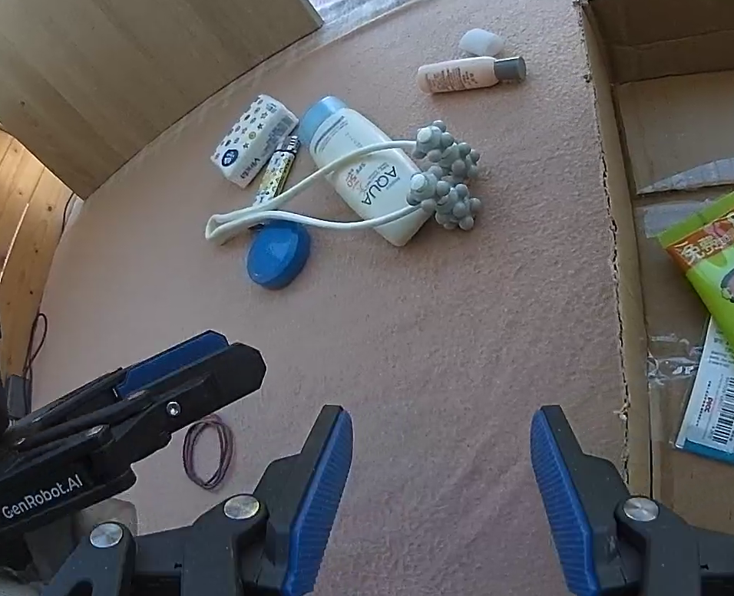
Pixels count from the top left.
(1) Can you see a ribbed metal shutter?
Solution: No.
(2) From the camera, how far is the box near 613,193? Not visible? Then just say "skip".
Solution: ~15.0 cm.
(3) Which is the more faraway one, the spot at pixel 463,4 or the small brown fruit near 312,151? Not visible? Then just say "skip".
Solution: skip
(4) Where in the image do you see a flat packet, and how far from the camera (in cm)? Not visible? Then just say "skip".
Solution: 725,427, 13.4 cm
